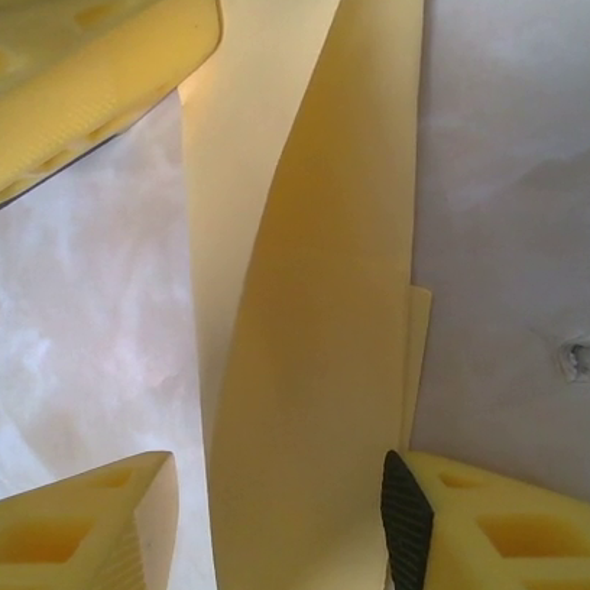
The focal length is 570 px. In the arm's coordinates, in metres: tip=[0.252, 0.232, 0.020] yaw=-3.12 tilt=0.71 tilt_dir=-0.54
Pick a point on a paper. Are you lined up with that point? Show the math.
Paper: at (313, 395)
Going straight down, the gripper lands at: (316, 460)
Offset right in the image ~ -0.001 m
Offset up in the image ~ 0.012 m
Image right, in the arm's axes = (cos(yaw), sin(yaw)) = (cos(-3.12), sin(-3.12)) = (-1.000, -0.022)
Image up, in the arm's axes = (-sin(yaw), cos(yaw)) = (0.022, -1.000)
Move = offset right * image right + offset up * image up = -0.001 * (-1.000, -0.022) + 0.012 * (0.022, -1.000) = (0.001, -0.012) m
Goal = tip + move = (0.252, 0.232) + (0.001, -0.012) = (0.253, 0.220) m
Distance to move = sqrt(0.001**2 + (-0.012)**2) = 0.012 m
Lined up (within 0.02 m)? 0.012 < 0.02, so yes
